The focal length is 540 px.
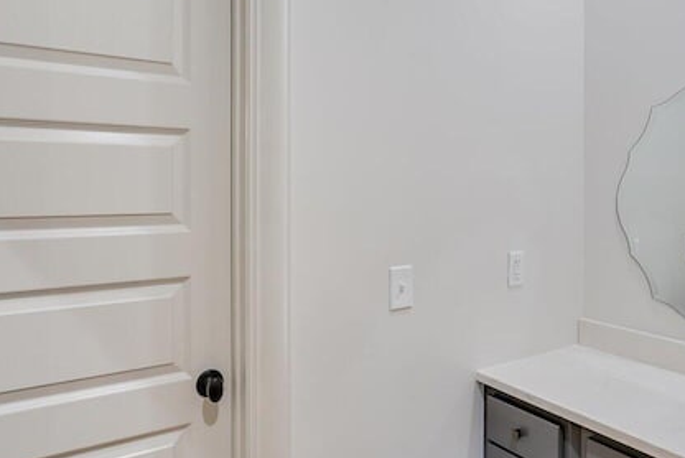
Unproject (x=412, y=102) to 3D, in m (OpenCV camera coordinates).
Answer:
(0.20, -0.37, 1.53)

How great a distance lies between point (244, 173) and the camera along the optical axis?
1309 mm

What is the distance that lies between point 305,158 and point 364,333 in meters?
0.51

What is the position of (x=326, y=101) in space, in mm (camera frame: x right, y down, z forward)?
(-39, -334, 1377)

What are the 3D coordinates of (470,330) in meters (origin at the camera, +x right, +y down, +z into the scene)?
(0.41, 0.32, 1.71)

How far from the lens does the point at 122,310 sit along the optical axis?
1258mm

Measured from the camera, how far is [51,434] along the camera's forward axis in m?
1.20

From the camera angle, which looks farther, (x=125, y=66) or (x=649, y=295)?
(x=649, y=295)

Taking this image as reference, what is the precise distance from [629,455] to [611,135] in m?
1.06

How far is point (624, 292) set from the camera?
6.12ft

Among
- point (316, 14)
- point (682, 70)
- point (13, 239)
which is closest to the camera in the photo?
point (13, 239)

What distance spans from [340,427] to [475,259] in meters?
0.65

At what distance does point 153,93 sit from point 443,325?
3.44 feet

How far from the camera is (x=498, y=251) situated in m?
1.76

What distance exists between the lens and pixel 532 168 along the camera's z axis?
1829mm

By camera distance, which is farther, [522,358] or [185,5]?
[522,358]

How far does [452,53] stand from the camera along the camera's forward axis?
5.23 ft

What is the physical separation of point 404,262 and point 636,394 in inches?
30.4

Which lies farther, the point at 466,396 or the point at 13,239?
the point at 466,396

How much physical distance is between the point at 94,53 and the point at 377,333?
1.00 m

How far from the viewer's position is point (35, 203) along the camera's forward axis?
1.15 metres

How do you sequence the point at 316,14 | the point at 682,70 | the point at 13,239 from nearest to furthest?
1. the point at 13,239
2. the point at 316,14
3. the point at 682,70

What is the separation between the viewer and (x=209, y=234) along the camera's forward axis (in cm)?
134
